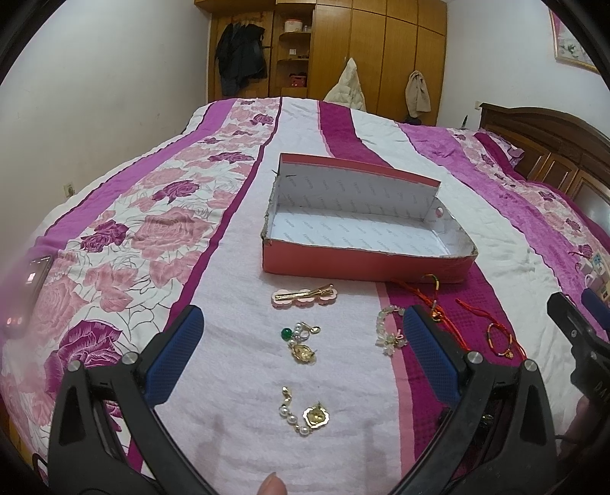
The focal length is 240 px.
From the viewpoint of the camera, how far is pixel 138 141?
1.522 meters

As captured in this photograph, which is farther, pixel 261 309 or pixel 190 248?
pixel 190 248

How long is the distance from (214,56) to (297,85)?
133.3cm

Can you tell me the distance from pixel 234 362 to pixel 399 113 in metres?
2.864

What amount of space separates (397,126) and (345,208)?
1041 millimetres

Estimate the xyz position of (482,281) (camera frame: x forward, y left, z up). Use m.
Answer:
(0.262, -0.264, -0.056)

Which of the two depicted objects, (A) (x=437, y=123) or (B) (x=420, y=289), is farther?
(A) (x=437, y=123)

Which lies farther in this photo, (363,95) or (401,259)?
(363,95)

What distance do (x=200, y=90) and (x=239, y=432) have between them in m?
3.331

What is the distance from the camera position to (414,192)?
0.354 m

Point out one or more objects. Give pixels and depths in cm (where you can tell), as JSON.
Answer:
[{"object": "pink hair clip", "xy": [305, 296], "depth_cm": 22.9}, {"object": "bead bracelet", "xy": [389, 331]}, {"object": "open red box", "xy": [366, 263], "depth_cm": 23.7}, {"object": "phone", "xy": [26, 293]}, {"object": "pearl earring", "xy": [305, 413], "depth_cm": 13.9}, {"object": "green-bead earring", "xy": [299, 341], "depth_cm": 19.0}]

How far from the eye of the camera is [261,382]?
6.17 inches

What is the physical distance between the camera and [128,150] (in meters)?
1.421

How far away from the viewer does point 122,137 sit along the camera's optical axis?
1.305 metres

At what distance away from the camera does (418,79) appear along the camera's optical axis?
6.255 ft

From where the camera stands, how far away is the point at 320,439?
4.83 inches

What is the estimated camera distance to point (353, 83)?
1.999 m

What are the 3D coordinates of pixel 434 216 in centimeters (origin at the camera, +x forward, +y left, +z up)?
(35.7, -23.1, 4.5)
